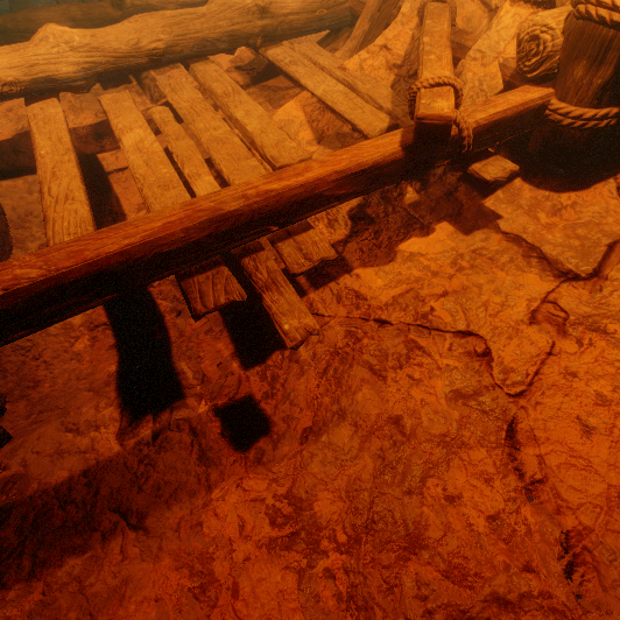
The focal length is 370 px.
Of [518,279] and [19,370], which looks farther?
[19,370]

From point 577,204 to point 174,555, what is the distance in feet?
9.64

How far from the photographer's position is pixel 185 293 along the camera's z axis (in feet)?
5.86

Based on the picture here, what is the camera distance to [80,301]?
5.43 ft

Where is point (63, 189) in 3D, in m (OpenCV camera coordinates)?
(-1.48, -0.73, 2.37)

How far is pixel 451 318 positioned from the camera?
6.53ft

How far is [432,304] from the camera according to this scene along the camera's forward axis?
6.79 ft

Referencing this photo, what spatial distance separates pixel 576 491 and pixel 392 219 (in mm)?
1891

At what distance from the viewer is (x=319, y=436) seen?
1.80 metres

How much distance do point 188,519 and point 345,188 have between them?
1671 mm

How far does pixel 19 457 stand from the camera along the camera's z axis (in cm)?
199

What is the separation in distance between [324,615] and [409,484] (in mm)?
548

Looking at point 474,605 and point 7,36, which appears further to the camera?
point 7,36

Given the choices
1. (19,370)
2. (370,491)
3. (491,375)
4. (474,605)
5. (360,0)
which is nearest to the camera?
(474,605)

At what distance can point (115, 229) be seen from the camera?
5.45ft

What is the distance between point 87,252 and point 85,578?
125 cm

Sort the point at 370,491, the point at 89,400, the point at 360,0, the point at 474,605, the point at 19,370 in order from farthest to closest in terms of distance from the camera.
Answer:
the point at 360,0
the point at 19,370
the point at 89,400
the point at 370,491
the point at 474,605

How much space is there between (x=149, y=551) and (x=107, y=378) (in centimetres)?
117

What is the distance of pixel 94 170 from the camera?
3649 mm

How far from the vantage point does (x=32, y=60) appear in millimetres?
3048

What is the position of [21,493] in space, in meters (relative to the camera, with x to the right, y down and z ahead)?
(-1.31, 0.84, 1.80)

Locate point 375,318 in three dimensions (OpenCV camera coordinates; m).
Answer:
(0.39, 0.05, 2.12)

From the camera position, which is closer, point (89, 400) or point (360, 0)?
point (89, 400)
